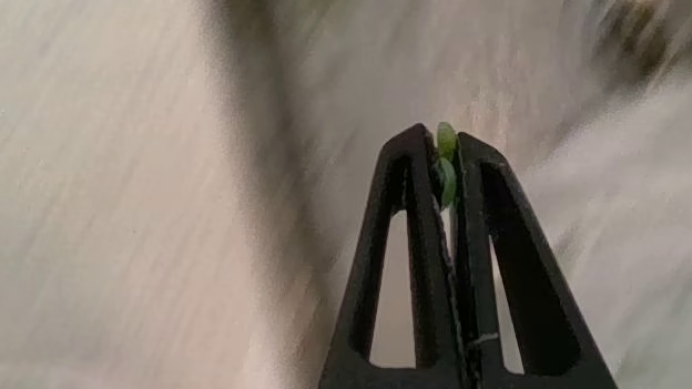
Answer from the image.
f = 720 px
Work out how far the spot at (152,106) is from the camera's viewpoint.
The spot at (152,106) sits about 10.1 in away.
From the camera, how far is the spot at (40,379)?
The depth is 9.9 in.
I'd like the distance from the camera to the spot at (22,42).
It's roughly 10.0 in from the lens.
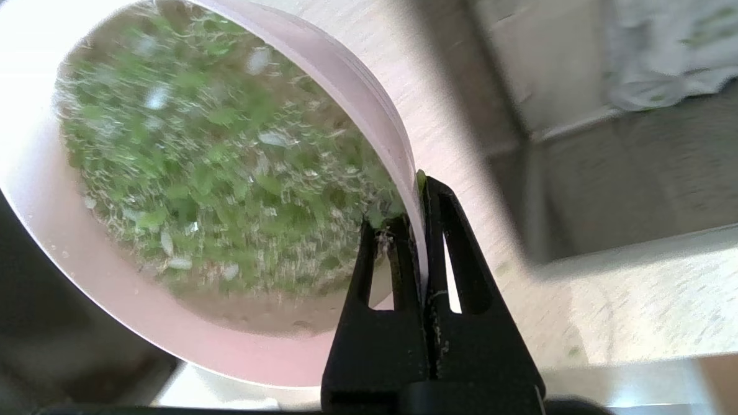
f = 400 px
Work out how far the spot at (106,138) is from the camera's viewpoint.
The spot at (106,138) sits about 5.9 in away.
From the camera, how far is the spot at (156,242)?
The depth is 6.8 in.
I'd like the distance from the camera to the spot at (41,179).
It's roughly 5.9 in from the lens.
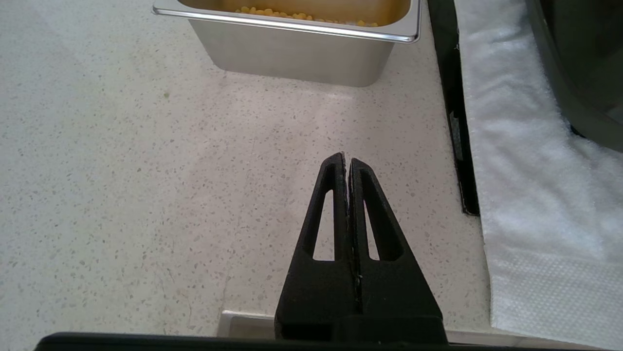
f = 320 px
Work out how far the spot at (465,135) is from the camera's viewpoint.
The spot at (465,135) sits about 12.3 in away.
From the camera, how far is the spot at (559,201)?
The depth is 10.8 in.
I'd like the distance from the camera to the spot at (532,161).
It's roughly 11.6 in from the lens.
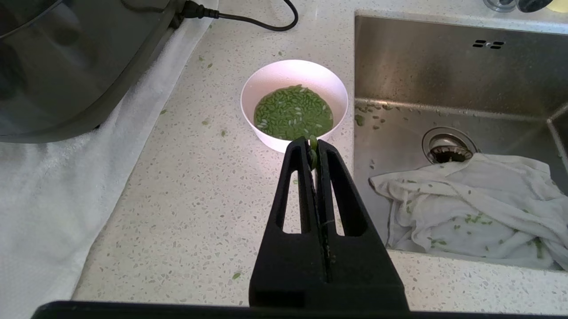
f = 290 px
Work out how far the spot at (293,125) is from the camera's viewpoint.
The spot at (293,125) sits about 14.4 in away.
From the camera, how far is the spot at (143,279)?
The depth is 11.4 in.
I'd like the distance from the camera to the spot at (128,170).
It's roughly 13.7 in from the lens.
